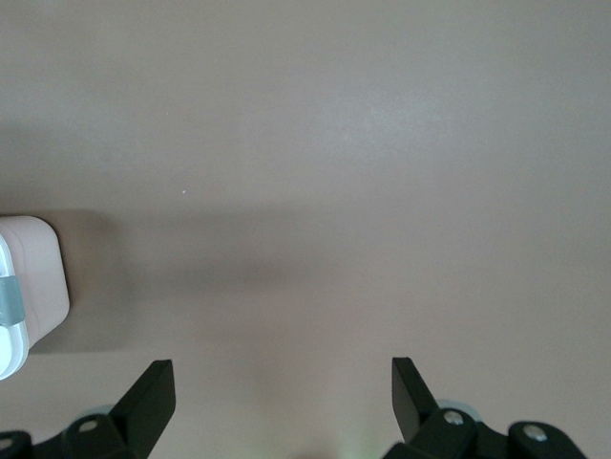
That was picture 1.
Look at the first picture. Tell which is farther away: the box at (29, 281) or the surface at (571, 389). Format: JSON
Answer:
{"estimate": "surface at (571, 389)"}
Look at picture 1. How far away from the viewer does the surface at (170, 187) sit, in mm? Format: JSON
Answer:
{"estimate_mm": 598}
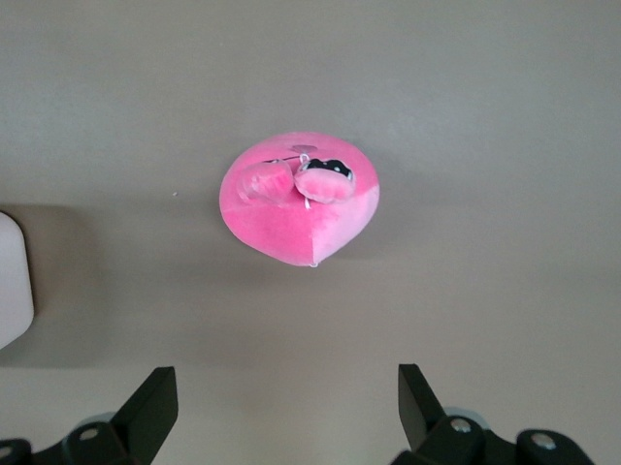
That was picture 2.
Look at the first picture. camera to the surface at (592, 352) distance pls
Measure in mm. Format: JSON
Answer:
{"estimate_mm": 620}
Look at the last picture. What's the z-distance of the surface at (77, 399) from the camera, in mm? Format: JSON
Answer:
{"estimate_mm": 596}
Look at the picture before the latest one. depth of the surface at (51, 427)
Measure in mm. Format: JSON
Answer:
{"estimate_mm": 695}
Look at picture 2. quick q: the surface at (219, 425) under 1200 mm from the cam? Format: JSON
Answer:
{"estimate": true}
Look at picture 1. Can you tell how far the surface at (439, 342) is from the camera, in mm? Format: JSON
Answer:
{"estimate_mm": 630}
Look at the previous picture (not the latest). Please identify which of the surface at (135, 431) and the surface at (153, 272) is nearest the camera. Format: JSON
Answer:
{"estimate": "surface at (135, 431)"}
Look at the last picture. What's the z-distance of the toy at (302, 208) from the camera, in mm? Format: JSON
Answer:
{"estimate_mm": 367}
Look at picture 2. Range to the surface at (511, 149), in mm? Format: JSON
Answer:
{"estimate_mm": 493}
